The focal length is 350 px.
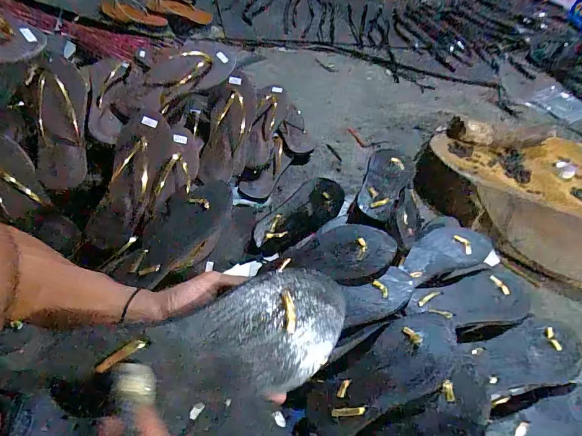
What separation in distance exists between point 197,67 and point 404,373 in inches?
23.85

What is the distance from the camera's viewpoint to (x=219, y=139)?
734 millimetres

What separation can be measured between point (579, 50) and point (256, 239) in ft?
5.164

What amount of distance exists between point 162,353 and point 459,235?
575 millimetres

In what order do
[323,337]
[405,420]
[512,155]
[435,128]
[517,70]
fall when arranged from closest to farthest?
1. [405,420]
2. [323,337]
3. [512,155]
4. [435,128]
5. [517,70]

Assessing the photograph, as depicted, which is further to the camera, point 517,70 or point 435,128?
point 517,70

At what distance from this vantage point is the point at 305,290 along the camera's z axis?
0.563 m

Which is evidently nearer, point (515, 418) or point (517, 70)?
point (515, 418)

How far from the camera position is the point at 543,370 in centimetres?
55.2

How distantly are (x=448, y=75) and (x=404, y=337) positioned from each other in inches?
46.71

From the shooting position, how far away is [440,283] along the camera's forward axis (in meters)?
0.610

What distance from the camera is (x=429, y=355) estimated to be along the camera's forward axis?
1.638 feet

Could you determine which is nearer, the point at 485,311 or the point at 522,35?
the point at 485,311

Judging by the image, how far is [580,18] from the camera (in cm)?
153.0

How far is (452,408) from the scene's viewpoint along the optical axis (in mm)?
461

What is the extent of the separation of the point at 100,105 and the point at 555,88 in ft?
4.866

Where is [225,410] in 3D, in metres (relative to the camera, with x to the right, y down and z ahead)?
(-0.092, 0.267, 0.484)

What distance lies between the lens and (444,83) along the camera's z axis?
1.294 m

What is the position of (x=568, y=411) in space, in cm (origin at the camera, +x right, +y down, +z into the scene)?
(38.0, 26.7, 51.9)

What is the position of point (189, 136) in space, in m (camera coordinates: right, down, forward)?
(-0.186, -0.149, 0.630)

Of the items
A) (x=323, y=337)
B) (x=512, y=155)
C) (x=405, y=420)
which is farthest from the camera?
(x=512, y=155)

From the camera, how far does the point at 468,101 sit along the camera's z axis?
121.2cm

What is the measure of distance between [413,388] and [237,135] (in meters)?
0.546
